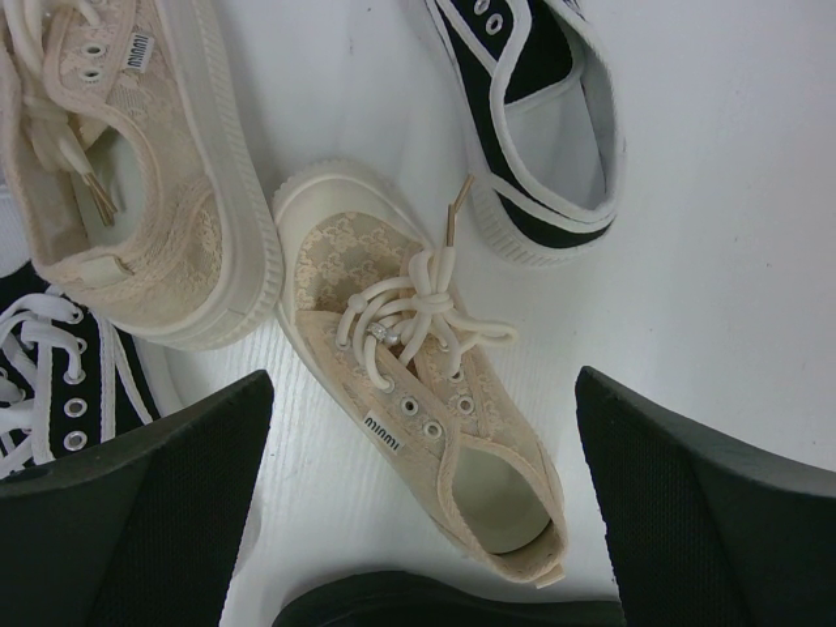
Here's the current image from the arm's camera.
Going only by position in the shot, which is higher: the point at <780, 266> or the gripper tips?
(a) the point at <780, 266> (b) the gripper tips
(a) the point at <780, 266>
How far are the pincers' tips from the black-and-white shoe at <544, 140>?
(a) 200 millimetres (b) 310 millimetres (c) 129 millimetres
(a) 200 millimetres
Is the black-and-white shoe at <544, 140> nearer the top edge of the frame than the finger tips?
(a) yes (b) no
(a) yes
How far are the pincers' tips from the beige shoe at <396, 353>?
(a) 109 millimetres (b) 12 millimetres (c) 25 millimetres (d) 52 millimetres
(a) 109 millimetres
